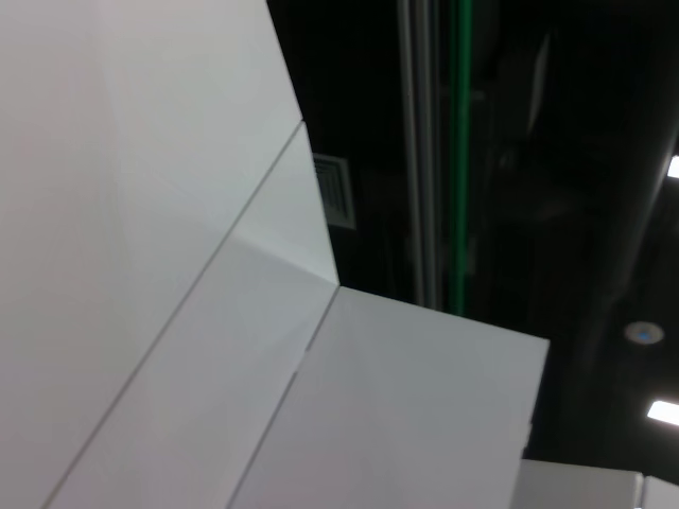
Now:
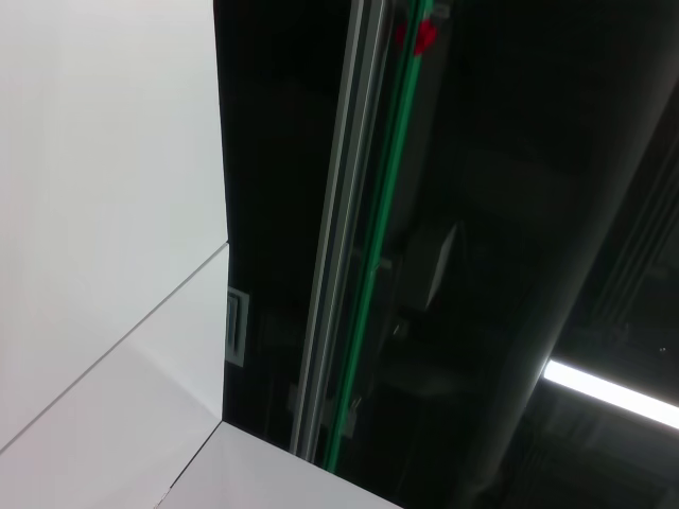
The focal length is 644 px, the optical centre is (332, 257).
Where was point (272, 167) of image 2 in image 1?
[338, 21]
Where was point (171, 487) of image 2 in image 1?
[307, 350]
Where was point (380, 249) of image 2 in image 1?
[468, 82]
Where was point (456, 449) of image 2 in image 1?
[584, 265]
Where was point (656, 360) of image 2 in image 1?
out of view
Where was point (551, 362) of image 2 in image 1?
[674, 158]
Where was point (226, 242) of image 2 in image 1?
[301, 121]
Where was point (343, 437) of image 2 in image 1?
[466, 277]
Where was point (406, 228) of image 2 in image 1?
[493, 52]
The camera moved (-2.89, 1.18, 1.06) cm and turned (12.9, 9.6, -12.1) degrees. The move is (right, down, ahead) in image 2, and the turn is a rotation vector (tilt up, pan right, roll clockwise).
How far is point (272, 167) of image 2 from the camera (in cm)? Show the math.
Match in image 1: (338, 21)
Lens distortion: small
With the camera's turn undone = (338, 21) rotated by (-12.9, -9.6, 12.1) degrees = (265, 169)
Shift in x = 265 - 272 = -7 px, too small to triangulate
Depth by eye ≈ 218.0 cm
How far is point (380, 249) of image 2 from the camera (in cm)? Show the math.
Match in image 1: (468, 82)
Lens distortion: small
With the camera's turn undone = (468, 82) rotated by (-12.9, -9.6, 12.1) degrees = (373, 252)
Shift in x = 373 - 380 = -7 px, too small to triangulate
Depth by eye ≈ 233.7 cm
